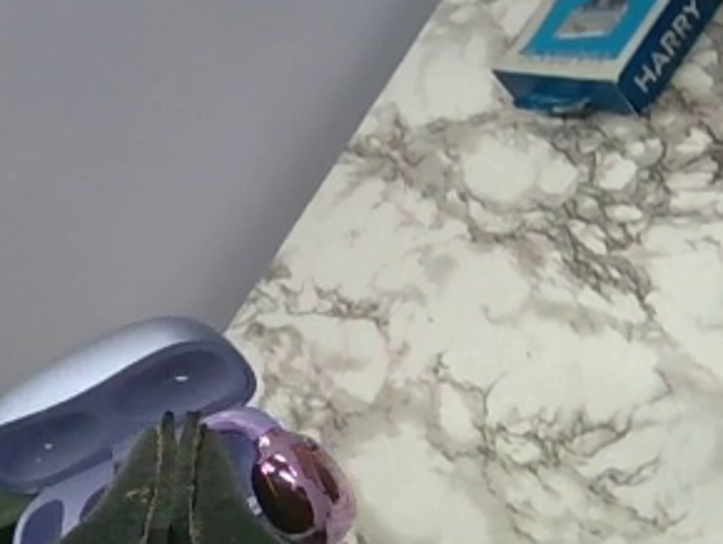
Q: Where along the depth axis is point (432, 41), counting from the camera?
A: It's 829 mm away.
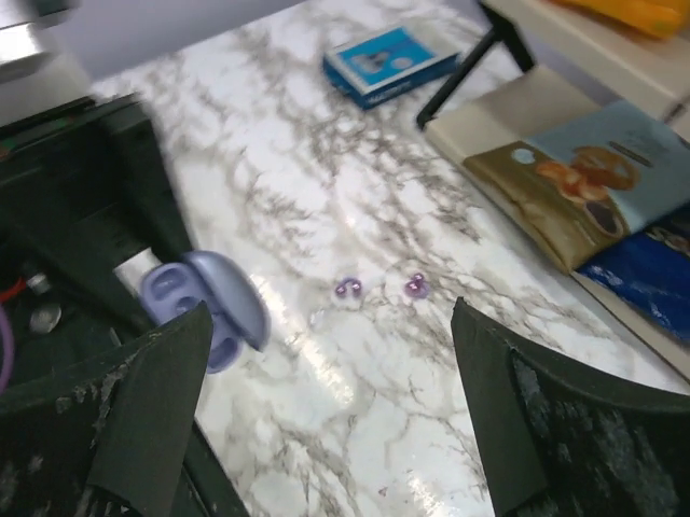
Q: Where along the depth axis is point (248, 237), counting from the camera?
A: It's 517 mm away.
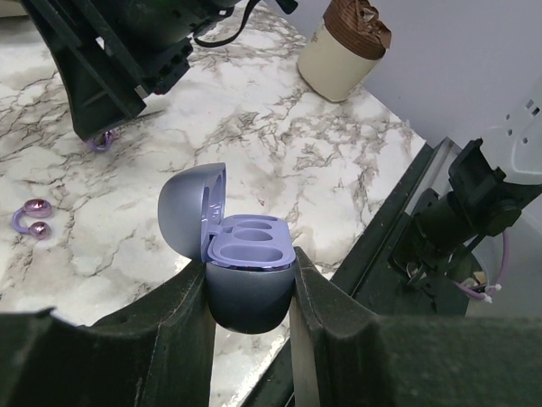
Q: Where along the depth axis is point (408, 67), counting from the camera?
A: It's 668 mm away.
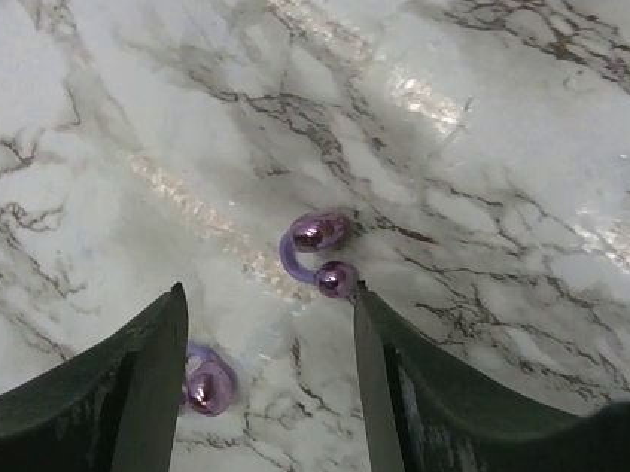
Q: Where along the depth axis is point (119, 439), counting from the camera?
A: It's 90 mm away.
